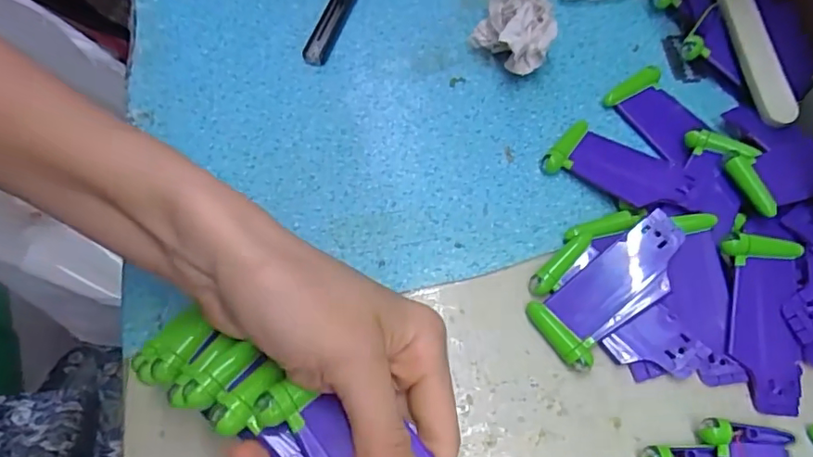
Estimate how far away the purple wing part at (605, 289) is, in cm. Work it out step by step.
Edges: (548, 343), (684, 233)
Actual size ~ 9.1 cm
Size in the image = sqrt((684 - 548)**2 + (343 - 233)**2) = 175 px
Focal length ~ 560 px
Distance from the camera = focal length * actual size / size in the image = 560 * 9.1 / 175 = 29.1 cm
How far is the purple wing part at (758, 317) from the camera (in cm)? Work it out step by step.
Edges: (763, 219), (762, 412)
Actual size ~ 9.9 cm
Size in the image = sqrt((763 - 762)**2 + (412 - 219)**2) = 193 px
Distance from the camera = focal length * actual size / size in the image = 560 * 9.9 / 193 = 28.7 cm
